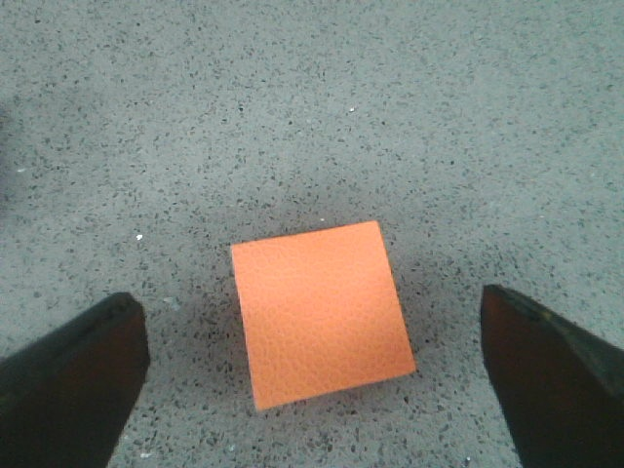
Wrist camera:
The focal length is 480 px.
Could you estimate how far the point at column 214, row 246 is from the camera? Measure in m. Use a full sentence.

From where the picture was taken, the point at column 214, row 246 is about 0.248 m away.

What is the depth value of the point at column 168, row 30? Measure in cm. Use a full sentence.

The depth of the point at column 168, row 30 is 29.3 cm.

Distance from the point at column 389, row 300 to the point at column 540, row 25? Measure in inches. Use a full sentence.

The Euclidean distance from the point at column 540, row 25 to the point at column 389, row 300 measures 9.7 in.

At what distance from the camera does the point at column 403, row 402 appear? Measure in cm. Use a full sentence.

The camera sees the point at column 403, row 402 at a depth of 22.9 cm.

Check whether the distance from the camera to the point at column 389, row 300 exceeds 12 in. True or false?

false

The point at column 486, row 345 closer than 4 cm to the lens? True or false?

false

